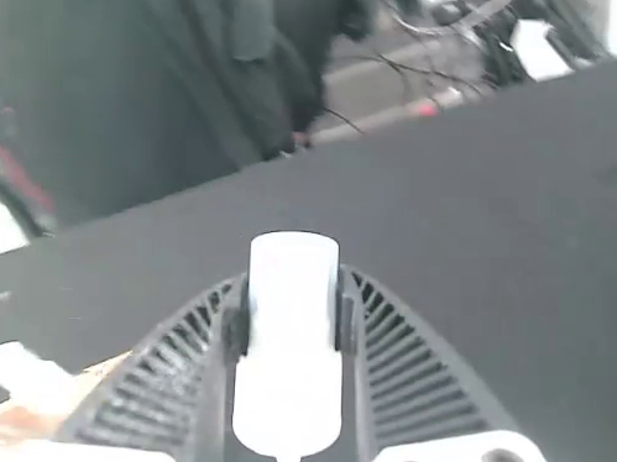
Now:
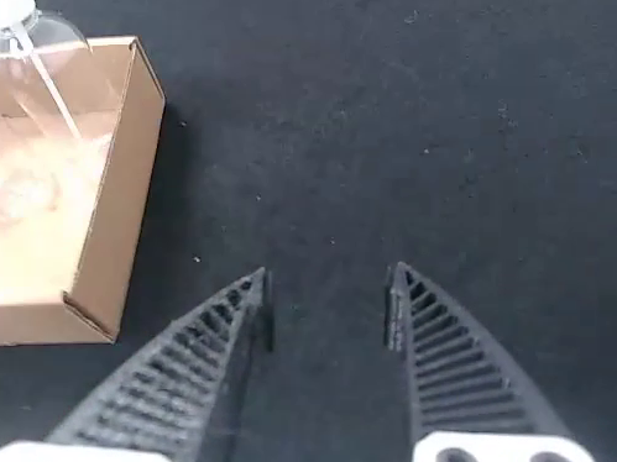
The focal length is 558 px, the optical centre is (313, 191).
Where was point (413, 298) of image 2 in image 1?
on the gripper
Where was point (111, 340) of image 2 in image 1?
out of view
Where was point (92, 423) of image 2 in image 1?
on the gripper
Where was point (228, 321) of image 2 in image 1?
on the gripper
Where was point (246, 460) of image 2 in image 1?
out of view
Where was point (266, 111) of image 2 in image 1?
hidden
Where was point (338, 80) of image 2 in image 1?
hidden
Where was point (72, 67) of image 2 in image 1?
hidden
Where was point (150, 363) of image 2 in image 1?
on the gripper
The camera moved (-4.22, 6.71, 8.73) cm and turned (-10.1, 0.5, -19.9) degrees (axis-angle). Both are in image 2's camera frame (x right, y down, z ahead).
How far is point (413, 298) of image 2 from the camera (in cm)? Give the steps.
Match in image 1: it moves with the camera, so can't triangulate
Depth by eye ≈ 11.8 cm
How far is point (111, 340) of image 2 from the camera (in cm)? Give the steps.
Match in image 1: out of view, so can't triangulate
Depth by eye ≈ 25.6 cm
